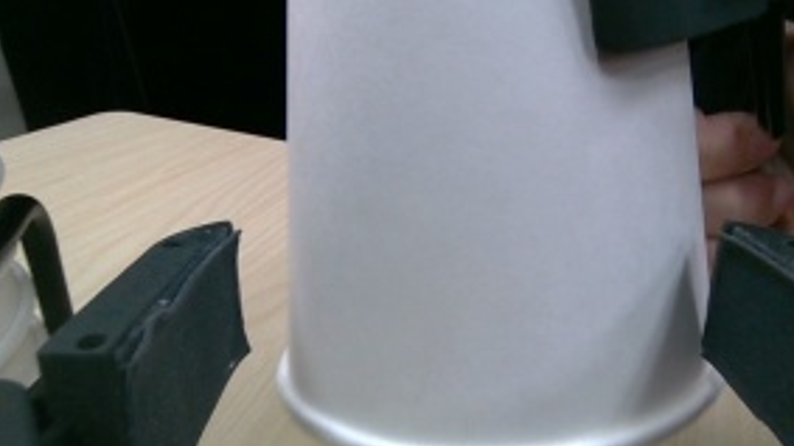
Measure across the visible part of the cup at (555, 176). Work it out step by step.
True size ≈ 6.4 cm
Edge pixels: (293, 176), (700, 176)
Size in the image = 700 - 293 = 407 px
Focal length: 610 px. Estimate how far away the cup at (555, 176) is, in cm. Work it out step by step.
Distance from the camera = focal length · true size / size in the image = 610 · 6.4 / 407 = 9.6 cm
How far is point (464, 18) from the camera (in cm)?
8.3
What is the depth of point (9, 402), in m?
0.06
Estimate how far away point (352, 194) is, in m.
0.09
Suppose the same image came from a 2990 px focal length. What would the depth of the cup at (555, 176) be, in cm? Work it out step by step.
Distance from the camera = focal length · true size / size in the image = 2990 · 6.4 / 407 = 47.0 cm
